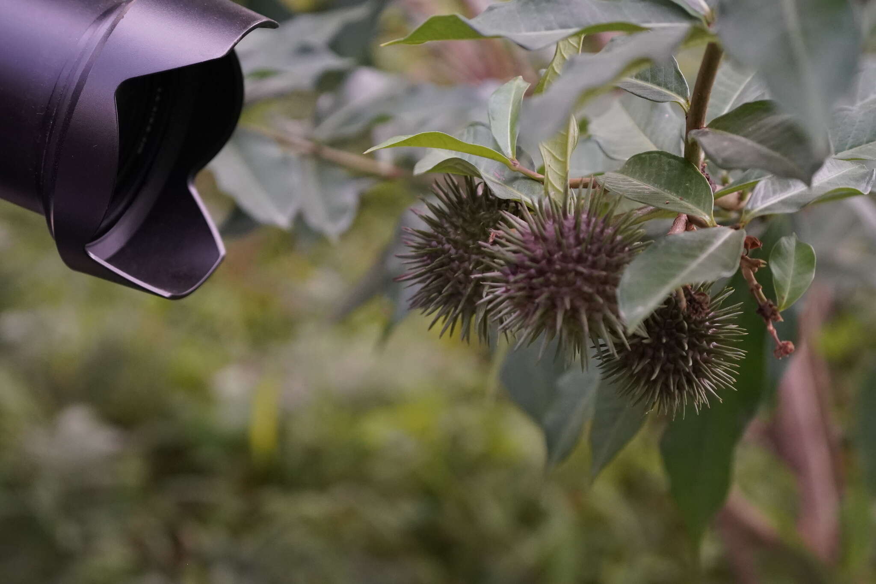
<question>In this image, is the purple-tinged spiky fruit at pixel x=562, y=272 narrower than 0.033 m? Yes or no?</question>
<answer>No.</answer>
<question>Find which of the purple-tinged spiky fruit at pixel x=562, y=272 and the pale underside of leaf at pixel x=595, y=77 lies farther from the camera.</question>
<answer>purple-tinged spiky fruit</answer>
